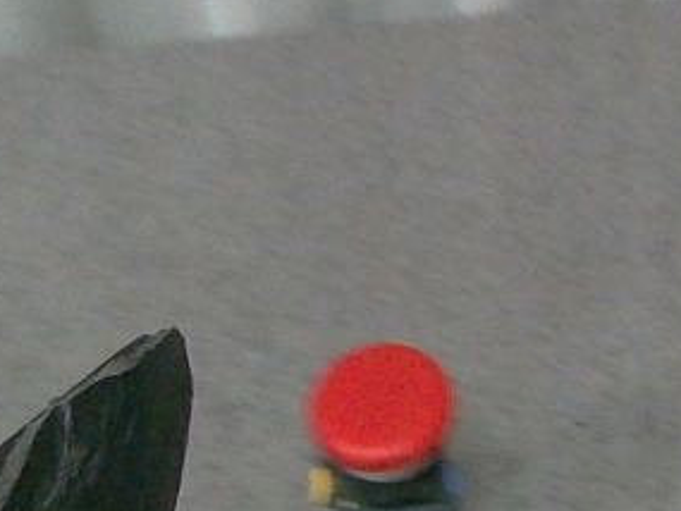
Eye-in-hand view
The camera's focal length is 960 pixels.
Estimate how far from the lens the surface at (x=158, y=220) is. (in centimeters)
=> Depth: 43.0 cm.
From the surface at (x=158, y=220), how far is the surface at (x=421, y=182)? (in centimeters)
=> I get 11.6 cm.
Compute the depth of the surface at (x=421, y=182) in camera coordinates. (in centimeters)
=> Somewhere near 43.1 cm.
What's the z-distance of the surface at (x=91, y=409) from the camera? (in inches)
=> About 3.4 in from the camera.
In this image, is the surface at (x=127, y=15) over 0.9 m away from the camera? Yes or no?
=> no
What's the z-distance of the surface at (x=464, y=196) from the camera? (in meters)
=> 0.421 m.
